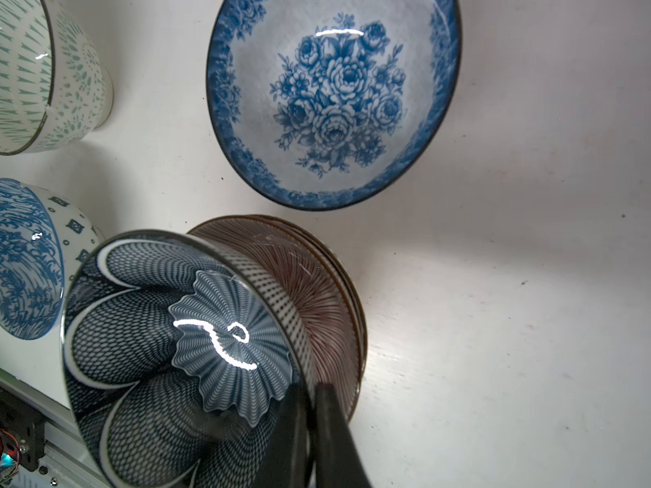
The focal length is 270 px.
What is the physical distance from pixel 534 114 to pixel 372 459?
223 mm

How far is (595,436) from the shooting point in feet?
0.531

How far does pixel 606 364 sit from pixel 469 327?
0.065 meters

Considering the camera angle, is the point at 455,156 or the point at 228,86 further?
the point at 455,156

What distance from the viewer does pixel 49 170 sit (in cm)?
24.7

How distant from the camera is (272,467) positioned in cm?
6.2

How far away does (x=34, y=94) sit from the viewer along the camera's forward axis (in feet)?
0.702

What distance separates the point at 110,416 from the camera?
11.6 cm

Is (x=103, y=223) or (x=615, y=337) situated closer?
(x=615, y=337)

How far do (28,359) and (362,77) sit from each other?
0.444 meters

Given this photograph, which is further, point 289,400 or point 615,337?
point 615,337

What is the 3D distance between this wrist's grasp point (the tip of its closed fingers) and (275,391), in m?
0.041

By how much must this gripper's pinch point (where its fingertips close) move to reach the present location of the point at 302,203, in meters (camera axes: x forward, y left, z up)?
(0.035, 0.004, 0.068)

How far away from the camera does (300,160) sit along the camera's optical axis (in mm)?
164

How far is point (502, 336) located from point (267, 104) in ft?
0.616

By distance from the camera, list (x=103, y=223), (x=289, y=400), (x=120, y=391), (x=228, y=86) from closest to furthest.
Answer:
(x=289, y=400)
(x=120, y=391)
(x=228, y=86)
(x=103, y=223)

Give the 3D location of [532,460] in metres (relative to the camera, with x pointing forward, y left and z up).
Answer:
(0.171, -0.121, -0.119)

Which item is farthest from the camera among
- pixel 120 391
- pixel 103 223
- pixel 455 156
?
pixel 103 223

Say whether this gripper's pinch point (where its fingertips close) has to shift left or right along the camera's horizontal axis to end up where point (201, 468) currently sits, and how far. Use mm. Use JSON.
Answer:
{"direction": "left", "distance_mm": 50}

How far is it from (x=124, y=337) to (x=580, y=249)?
0.232 metres

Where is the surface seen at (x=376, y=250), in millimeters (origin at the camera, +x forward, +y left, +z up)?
(178, -32, -4)

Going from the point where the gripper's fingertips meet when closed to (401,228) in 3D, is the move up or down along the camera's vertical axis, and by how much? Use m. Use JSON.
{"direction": "up", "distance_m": 0.059}

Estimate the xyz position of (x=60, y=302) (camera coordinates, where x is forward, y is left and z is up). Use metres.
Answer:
(0.228, 0.240, -0.049)

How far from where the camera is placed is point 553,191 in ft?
0.501

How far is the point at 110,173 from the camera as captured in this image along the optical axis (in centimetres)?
22.8

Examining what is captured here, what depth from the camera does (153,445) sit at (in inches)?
4.70

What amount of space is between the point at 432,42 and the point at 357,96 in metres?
0.048
